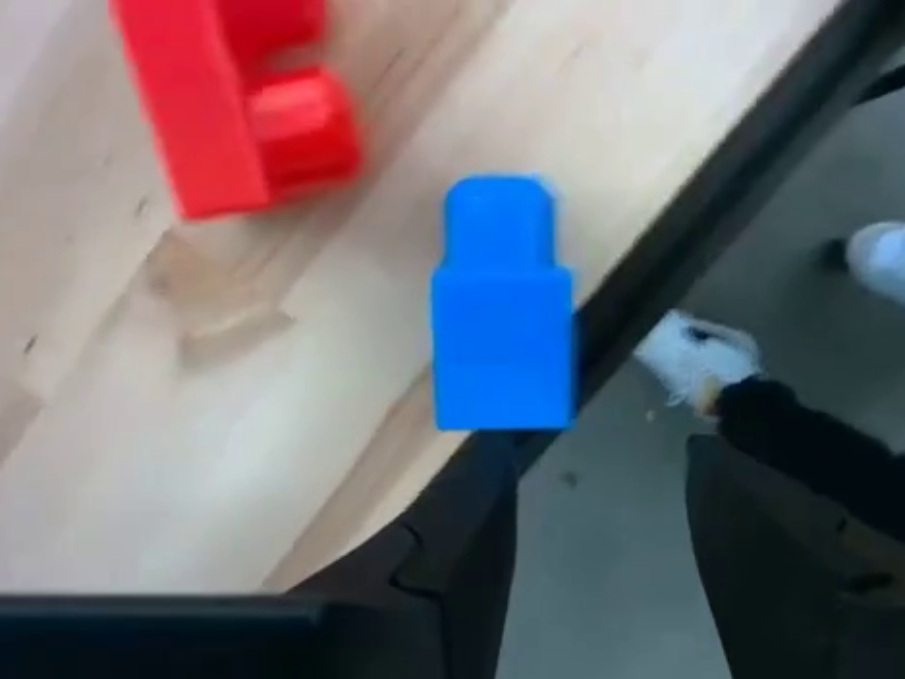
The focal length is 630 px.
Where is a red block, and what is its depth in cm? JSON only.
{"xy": [255, 126], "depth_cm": 12.8}
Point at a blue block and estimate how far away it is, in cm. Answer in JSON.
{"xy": [504, 288], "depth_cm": 13.7}
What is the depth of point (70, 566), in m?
0.186
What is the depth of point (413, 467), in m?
0.185
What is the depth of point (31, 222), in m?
0.157
